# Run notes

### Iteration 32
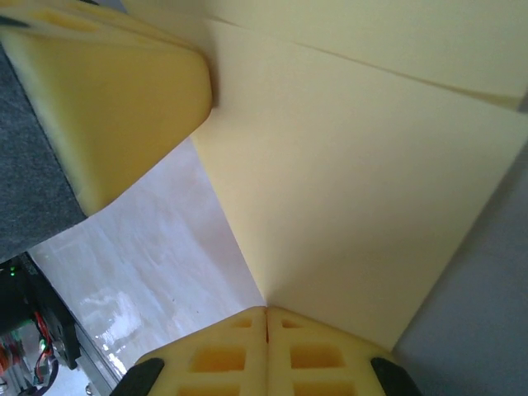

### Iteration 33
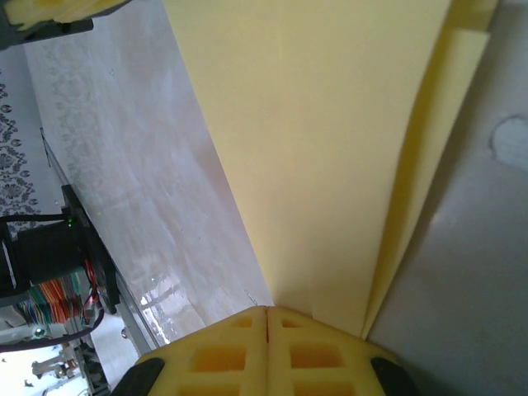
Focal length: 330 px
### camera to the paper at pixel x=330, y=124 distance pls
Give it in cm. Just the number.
6

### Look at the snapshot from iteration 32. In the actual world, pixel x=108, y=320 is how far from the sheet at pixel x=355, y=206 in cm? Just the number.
20

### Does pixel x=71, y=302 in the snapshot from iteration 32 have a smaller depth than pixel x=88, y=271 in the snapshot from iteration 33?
yes

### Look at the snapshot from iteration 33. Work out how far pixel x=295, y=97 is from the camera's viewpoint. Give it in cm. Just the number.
7

